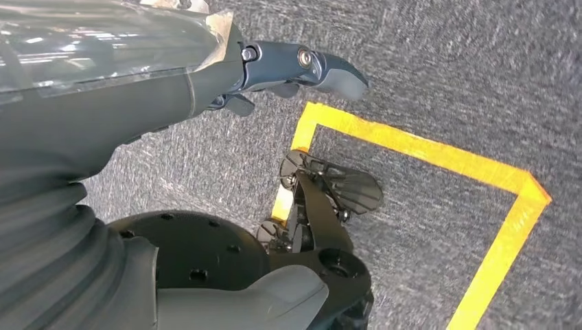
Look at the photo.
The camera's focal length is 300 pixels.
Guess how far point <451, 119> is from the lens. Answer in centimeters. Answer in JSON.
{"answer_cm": 42}
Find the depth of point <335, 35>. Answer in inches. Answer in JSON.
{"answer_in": 18}
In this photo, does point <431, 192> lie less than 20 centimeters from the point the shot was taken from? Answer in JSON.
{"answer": false}
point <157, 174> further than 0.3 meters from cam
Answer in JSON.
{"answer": true}
